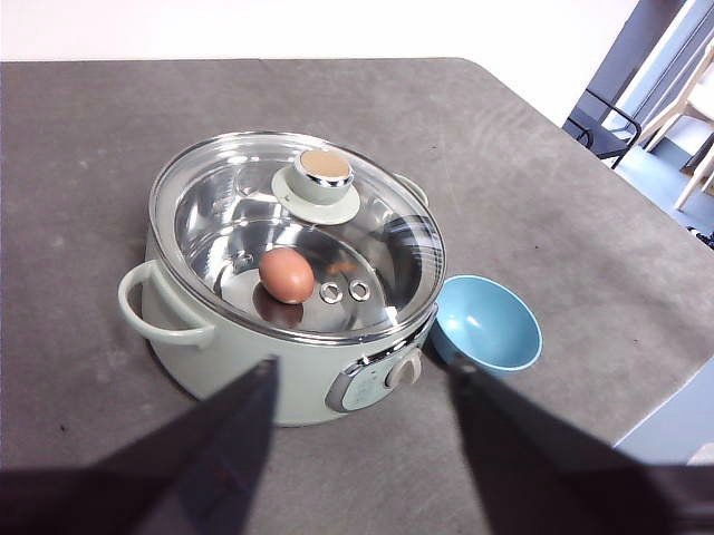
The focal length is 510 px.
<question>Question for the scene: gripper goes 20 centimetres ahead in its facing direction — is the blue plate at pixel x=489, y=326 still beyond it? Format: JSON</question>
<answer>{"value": true}</answer>
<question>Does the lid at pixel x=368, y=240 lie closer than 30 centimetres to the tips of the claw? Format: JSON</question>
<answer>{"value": false}</answer>
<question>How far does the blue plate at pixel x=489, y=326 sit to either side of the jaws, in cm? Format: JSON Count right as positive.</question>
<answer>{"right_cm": 13.7}</answer>
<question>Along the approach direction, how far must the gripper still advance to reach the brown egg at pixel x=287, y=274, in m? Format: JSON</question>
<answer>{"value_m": 0.300}</answer>
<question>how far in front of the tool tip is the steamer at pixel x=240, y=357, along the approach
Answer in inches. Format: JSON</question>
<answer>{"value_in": 7.5}</answer>
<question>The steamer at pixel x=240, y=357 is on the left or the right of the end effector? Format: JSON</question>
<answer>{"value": "left"}</answer>
